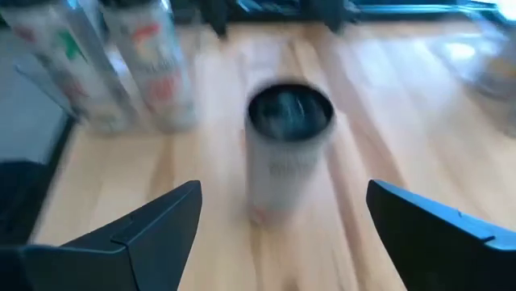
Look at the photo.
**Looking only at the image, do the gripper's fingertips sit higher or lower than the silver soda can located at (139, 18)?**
The gripper's fingertips are lower in the image.

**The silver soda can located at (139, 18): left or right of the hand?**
Left for the silver soda can located at (139, 18).

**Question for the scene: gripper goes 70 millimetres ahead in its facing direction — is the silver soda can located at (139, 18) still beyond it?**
Yep.

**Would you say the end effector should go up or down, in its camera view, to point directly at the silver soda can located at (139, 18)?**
Up.

